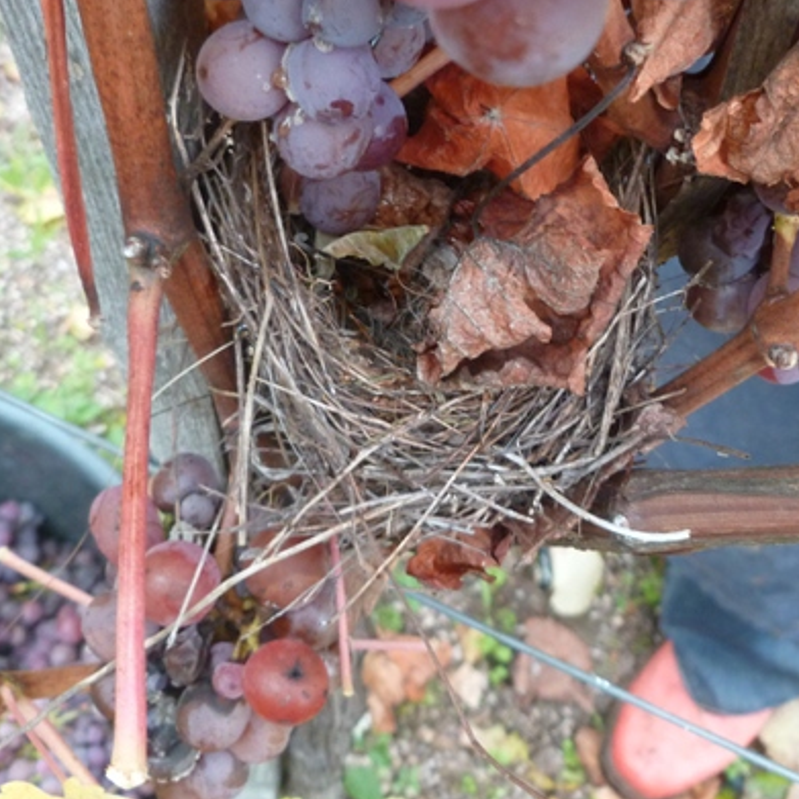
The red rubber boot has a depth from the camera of 64.9 cm.
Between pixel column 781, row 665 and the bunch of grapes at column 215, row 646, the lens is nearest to the bunch of grapes at column 215, row 646.
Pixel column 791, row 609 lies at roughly 62.8 cm from the camera.
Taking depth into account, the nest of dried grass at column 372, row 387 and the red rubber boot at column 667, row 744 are 40.8 cm apart.
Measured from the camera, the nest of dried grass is 31.1 cm away.
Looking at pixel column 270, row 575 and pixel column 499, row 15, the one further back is pixel column 270, row 575.
